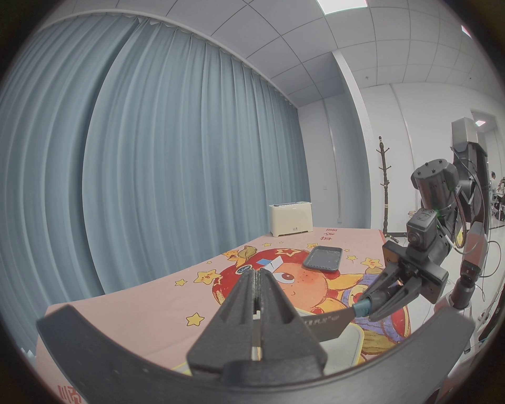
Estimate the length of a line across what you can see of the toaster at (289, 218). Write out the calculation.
Real span ≈ 23.1 cm
Opposite edges: (269, 221), (312, 216)
Span in pixels = √((312 − 269)² + (221 − 216)²) = 43 px
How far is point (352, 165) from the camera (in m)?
1.975
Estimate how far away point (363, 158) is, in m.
1.339
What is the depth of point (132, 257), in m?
0.589
